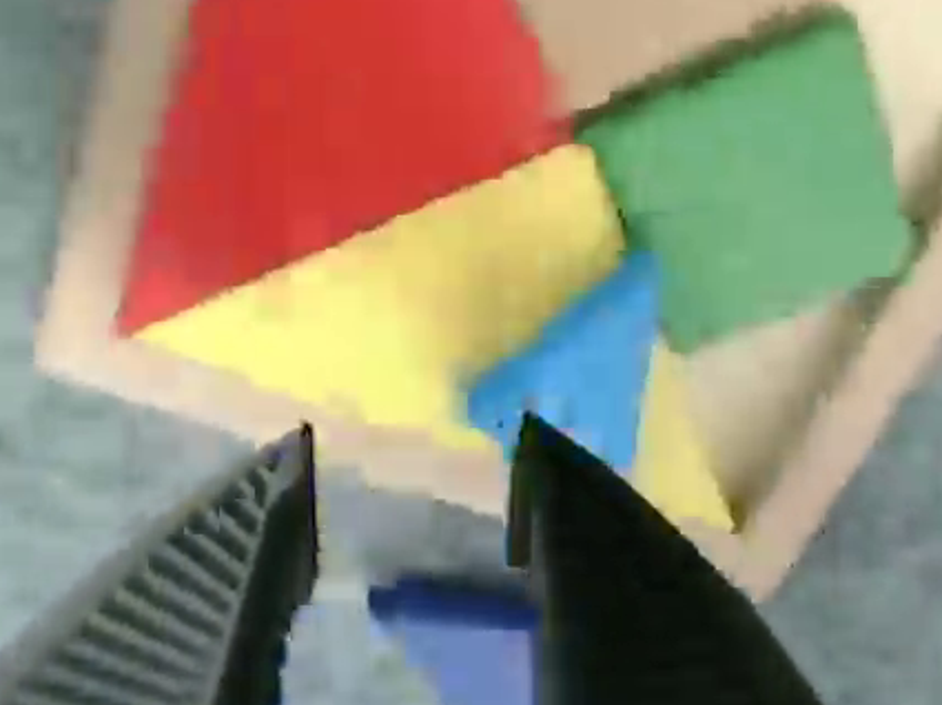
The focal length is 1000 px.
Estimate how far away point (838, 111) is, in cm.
12.8
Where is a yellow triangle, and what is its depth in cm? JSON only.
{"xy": [375, 331], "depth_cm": 14.4}
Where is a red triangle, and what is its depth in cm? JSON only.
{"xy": [360, 76], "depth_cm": 12.8}
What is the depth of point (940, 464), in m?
0.16
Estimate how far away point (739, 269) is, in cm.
13.7
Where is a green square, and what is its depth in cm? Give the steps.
Position in the image: (745, 167)
Endpoints: (630, 237), (887, 133)
Apparent size = sqrt((887 - 630)**2 + (237 - 133)**2) = 277 px
Real size ~ 3.5 cm
Depth = focal length * real size / apparent size = 1000 * 3.5 / 277 = 12.6 cm
